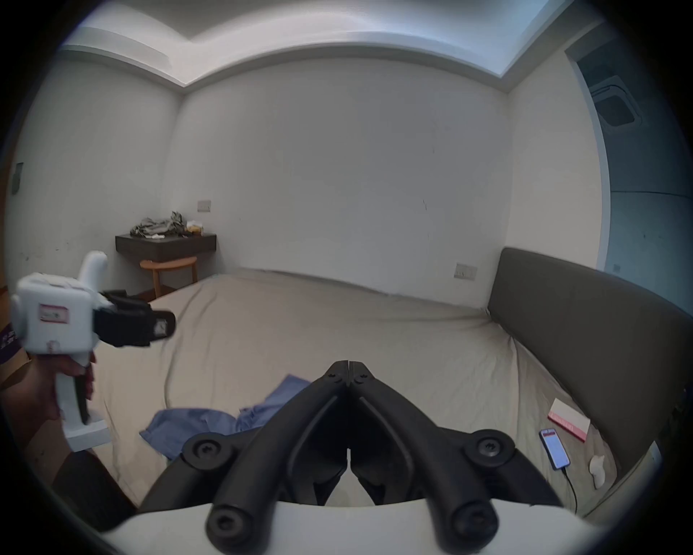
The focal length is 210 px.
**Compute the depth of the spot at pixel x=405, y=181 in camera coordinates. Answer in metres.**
1.25 metres.

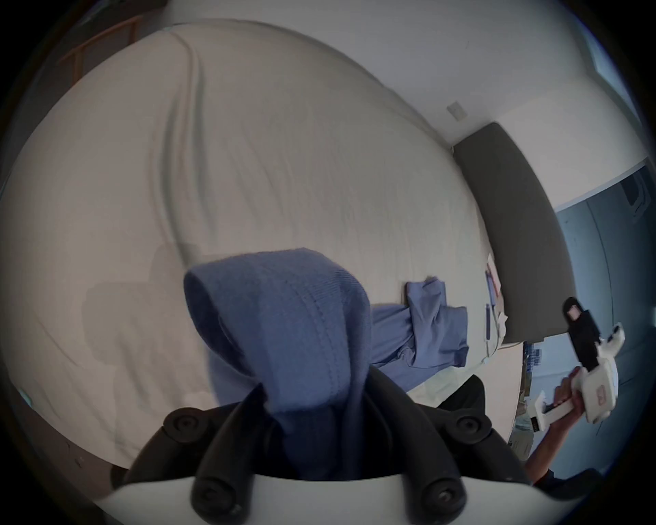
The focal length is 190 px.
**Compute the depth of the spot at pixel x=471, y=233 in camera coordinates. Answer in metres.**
0.69 metres.

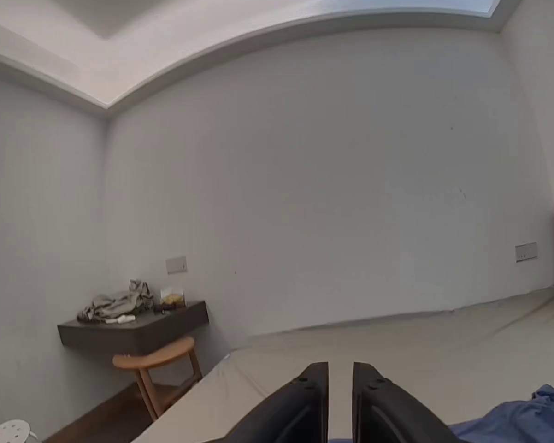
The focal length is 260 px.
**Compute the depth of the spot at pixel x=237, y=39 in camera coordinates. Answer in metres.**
1.55 metres.

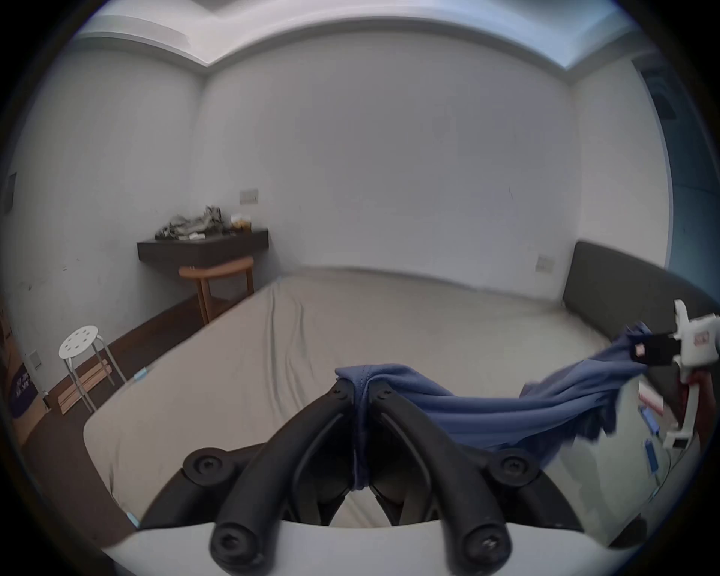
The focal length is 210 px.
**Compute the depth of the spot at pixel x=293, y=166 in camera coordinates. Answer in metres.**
1.25 metres.

